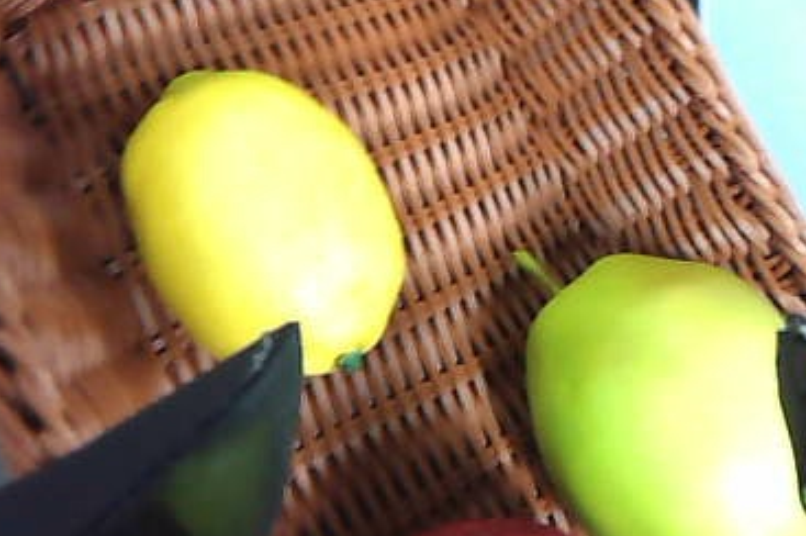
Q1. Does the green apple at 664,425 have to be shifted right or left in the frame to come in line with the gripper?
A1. left

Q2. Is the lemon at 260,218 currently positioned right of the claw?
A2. no

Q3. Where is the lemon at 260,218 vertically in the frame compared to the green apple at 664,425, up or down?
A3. up

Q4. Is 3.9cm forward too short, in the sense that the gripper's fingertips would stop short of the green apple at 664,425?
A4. yes

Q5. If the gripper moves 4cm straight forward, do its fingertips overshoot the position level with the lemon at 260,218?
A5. no

